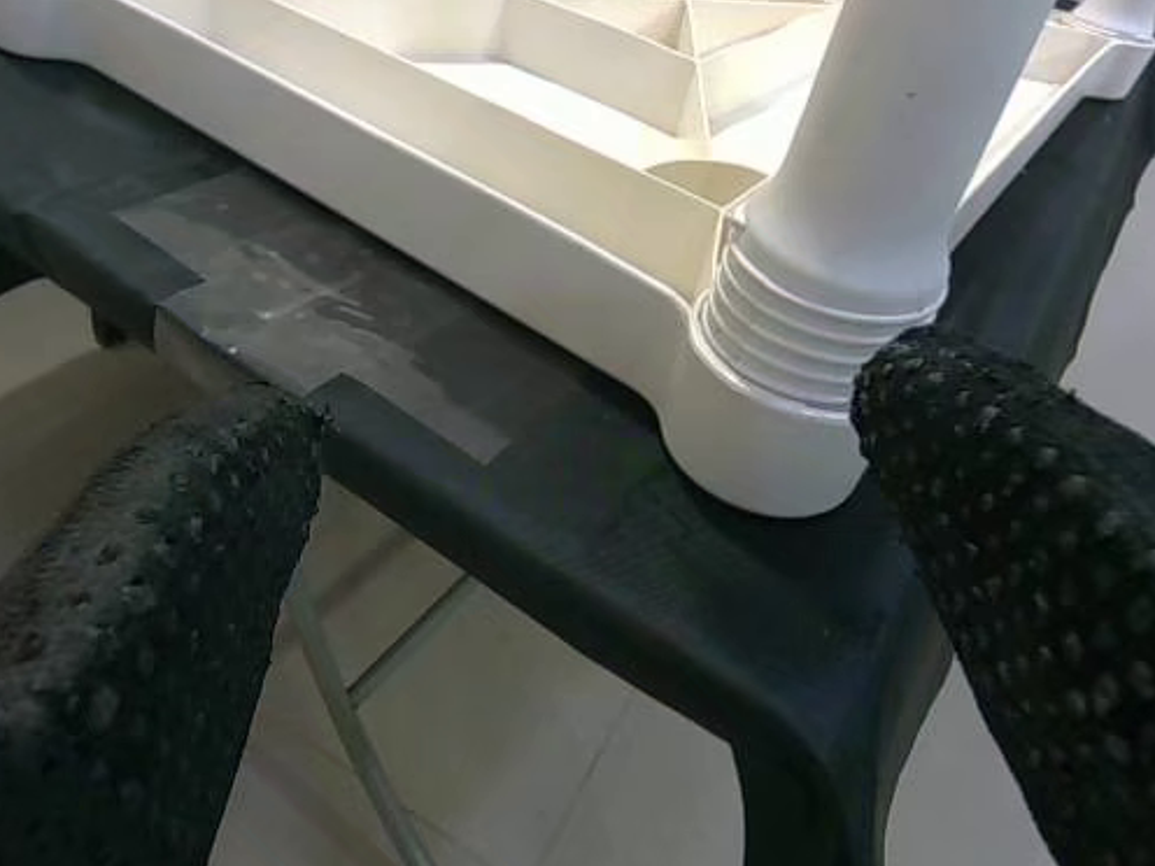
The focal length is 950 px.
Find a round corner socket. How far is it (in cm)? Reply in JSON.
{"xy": [776, 455], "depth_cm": 20.7}
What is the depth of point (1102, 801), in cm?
6.6
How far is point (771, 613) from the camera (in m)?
0.190
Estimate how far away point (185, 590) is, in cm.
6.7
